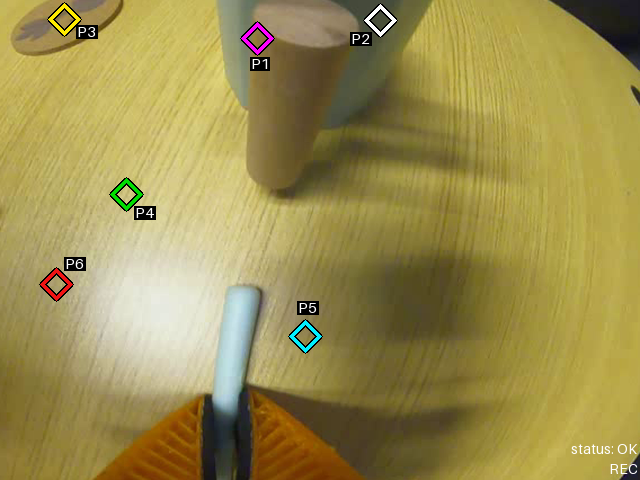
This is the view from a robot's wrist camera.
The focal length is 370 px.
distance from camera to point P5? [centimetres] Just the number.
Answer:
14.5
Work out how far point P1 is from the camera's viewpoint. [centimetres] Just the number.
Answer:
6.4
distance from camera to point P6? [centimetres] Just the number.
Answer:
12.5
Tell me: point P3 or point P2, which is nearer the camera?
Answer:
point P2
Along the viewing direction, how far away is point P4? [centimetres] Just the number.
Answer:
14.1
